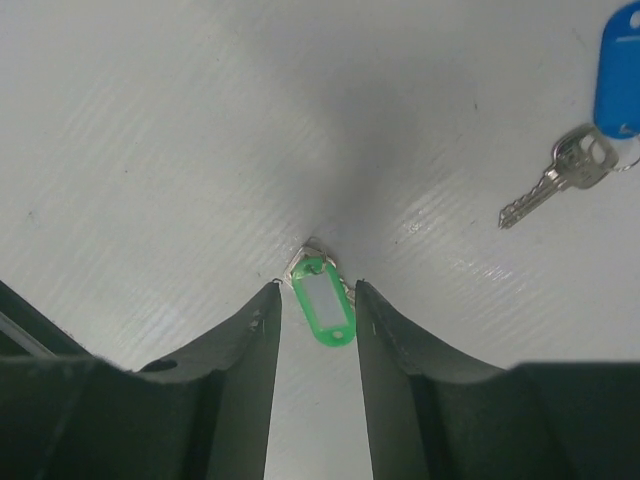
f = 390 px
Query: Suppose the green tag at (318, 289) is pushed on its right side, camera view. Does it slide toward the blue tag at (616, 114)?
Result: No
Query: Which way, right or left in the camera view, would the blue tag at (616, 114) need to slide to close the horizontal gap with the green tag at (318, 289)?
Result: Left
Query: If objects were handed over in order from the top of the image to the bottom, which of the blue tag at (616, 114) or the green tag at (318, 289) would be handed over last?
Result: The green tag
Query: If pixels are streamed from the bottom row upward, does the green tag at (318, 289) arrive after the blue tag at (616, 114)?
Result: No
